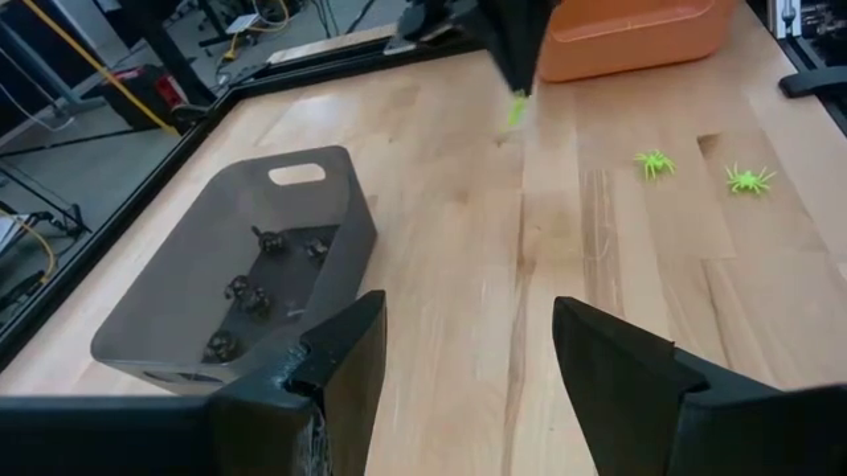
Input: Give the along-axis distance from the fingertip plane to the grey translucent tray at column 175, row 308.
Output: For the fingertips to be even with the grey translucent tray at column 175, row 308, the arm must advance 0.194 m.
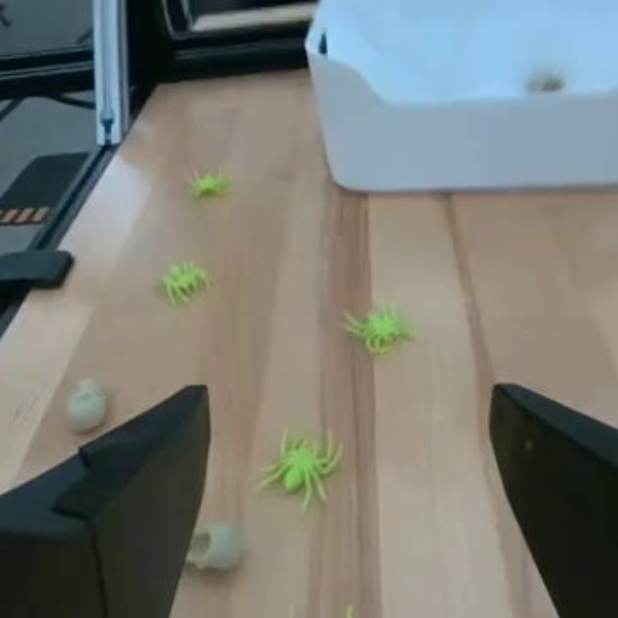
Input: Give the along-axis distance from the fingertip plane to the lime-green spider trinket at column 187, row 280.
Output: For the fingertips to be even with the lime-green spider trinket at column 187, row 280, the arm must advance 0.178 m.
